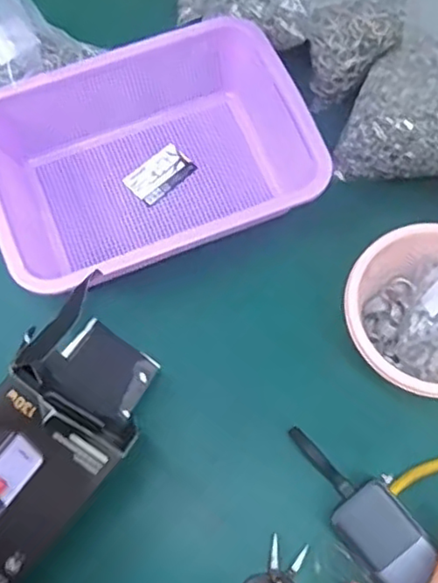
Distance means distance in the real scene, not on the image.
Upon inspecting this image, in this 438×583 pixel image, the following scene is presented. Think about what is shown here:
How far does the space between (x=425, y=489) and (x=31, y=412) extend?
0.342m

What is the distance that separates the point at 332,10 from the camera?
65.0cm

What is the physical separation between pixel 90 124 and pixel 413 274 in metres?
0.377

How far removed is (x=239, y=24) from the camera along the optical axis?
66.2 cm

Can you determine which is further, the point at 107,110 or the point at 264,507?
the point at 107,110

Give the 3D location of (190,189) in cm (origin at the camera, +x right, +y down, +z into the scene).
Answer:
(-3.0, -10.7, 68.0)

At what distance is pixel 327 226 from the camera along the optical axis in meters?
0.669

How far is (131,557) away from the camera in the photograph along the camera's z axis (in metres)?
0.569

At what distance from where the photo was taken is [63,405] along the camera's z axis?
0.452 meters

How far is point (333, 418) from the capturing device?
620 millimetres

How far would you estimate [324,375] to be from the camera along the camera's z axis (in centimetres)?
63.6

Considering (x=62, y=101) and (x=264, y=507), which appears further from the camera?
(x=62, y=101)

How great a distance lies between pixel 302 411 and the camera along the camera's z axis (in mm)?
626

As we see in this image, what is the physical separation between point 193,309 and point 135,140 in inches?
7.83

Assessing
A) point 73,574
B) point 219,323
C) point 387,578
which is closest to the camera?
point 387,578

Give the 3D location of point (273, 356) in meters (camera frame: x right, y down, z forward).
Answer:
(0.055, 0.066, 0.647)

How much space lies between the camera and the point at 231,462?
0.610 m

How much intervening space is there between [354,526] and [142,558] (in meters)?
0.198

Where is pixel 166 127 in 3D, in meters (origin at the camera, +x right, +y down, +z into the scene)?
(-0.057, -0.178, 0.709)

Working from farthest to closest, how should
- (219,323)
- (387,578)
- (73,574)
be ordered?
(219,323)
(73,574)
(387,578)

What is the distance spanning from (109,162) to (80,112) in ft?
0.195

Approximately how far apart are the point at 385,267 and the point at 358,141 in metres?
0.153
